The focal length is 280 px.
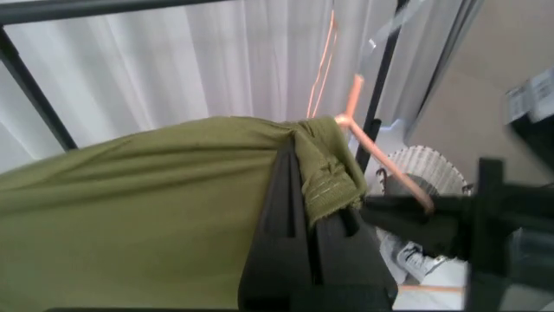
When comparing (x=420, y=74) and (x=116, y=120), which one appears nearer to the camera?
(x=116, y=120)

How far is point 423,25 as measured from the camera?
1.473 m

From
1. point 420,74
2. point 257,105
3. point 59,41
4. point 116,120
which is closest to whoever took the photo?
point 59,41

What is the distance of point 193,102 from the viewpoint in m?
1.217

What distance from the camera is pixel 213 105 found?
1261 millimetres

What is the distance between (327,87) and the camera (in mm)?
1504

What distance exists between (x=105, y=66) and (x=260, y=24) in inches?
23.83

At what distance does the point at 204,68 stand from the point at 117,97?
1.170ft

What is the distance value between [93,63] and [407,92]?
67.47 inches

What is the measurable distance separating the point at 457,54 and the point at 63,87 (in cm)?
181.9

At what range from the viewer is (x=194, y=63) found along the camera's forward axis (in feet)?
3.628

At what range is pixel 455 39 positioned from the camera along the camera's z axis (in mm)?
1508

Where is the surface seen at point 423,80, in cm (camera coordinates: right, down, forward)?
(94.3, -49.5, 176.2)

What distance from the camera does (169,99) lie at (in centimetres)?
116.9

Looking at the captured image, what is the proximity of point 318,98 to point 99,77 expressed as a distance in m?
1.022

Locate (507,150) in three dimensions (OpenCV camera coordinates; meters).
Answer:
(1.164, -0.039, 1.383)

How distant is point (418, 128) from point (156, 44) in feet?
5.323

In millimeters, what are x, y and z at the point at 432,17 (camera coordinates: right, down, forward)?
(833, -743, 1463)

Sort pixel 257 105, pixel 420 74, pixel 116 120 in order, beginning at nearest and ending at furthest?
pixel 116 120
pixel 257 105
pixel 420 74

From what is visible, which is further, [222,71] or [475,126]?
[475,126]

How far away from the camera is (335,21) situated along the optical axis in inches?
50.12

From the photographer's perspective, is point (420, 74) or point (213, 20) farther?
point (420, 74)

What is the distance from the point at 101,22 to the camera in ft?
2.957
